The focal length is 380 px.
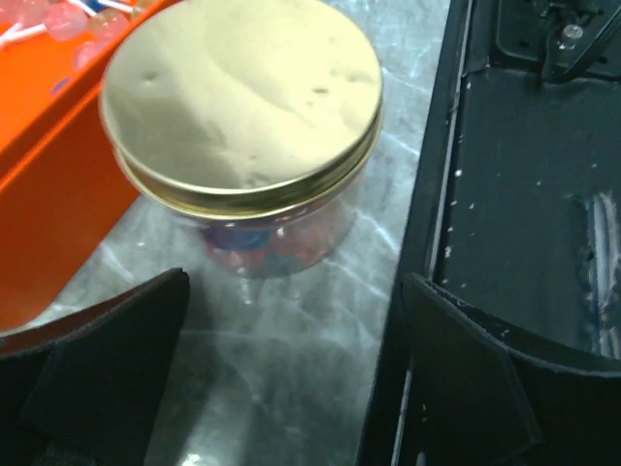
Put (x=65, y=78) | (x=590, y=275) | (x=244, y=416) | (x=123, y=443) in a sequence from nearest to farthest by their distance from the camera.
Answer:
(x=123, y=443) < (x=244, y=416) < (x=590, y=275) < (x=65, y=78)

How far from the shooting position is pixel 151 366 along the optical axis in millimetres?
116

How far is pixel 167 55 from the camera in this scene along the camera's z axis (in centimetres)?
11.2

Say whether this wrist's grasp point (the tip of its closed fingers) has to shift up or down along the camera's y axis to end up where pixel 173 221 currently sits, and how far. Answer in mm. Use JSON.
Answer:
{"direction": "up", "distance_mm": 24}

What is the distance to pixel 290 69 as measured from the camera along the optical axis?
0.110 m

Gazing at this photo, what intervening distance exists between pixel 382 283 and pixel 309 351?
41 mm

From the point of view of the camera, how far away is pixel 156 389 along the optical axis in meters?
0.120

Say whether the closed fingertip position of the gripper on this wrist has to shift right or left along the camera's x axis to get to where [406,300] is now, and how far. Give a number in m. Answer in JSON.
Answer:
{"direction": "right", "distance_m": 0.043}

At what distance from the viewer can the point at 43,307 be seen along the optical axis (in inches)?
5.72

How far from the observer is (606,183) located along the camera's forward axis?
0.571 feet

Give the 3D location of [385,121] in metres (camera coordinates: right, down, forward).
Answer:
(0.039, -0.057, 0.192)

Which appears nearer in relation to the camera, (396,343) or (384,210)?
(396,343)

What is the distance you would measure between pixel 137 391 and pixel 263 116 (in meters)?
0.085

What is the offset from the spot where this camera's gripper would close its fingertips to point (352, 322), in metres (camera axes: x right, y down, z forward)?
(0.023, 0.017, 0.000)

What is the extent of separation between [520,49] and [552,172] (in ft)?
0.244

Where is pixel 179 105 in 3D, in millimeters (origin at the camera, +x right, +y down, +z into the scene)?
(-36, -36, 106)

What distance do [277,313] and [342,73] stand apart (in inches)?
3.56

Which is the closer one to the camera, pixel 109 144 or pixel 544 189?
pixel 109 144

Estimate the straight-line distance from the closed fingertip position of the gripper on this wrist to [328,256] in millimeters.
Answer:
20

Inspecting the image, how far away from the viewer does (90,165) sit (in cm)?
13.7

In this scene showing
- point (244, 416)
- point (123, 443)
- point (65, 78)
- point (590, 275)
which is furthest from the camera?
point (65, 78)

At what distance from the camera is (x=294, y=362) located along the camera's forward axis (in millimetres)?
143

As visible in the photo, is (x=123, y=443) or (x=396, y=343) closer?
(x=123, y=443)

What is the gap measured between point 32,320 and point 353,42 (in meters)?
0.155

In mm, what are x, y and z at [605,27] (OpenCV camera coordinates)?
(158, -111, 201)

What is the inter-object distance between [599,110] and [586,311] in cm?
11.0

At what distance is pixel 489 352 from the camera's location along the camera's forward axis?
0.078m
